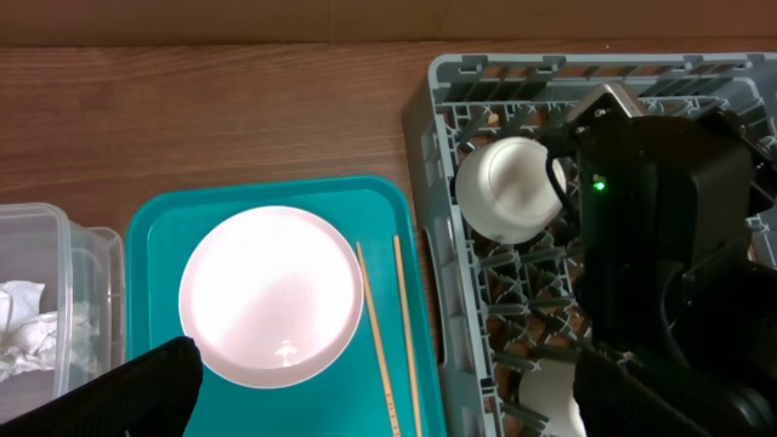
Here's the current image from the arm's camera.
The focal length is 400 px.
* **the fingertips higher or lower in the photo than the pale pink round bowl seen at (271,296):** lower
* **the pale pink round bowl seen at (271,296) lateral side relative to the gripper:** left
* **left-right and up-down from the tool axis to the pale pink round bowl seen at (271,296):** 5 in left, 7 in down
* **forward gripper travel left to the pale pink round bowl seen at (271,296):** 11 in
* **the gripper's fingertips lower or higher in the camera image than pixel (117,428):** higher
